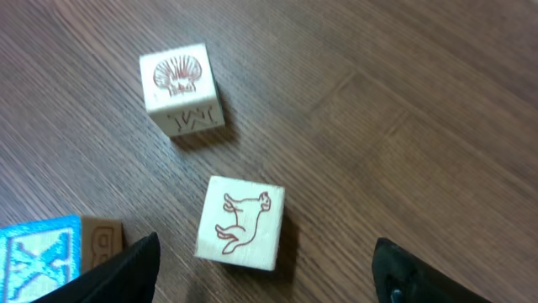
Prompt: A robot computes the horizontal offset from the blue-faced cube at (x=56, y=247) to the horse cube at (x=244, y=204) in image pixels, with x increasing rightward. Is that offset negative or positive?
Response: positive

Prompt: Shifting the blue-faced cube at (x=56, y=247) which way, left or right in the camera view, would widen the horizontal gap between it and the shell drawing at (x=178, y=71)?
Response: left

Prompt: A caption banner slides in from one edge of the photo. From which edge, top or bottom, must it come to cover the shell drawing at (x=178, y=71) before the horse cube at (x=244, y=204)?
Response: top

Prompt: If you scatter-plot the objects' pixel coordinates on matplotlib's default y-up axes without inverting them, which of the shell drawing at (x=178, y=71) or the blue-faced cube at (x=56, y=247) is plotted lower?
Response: the shell drawing

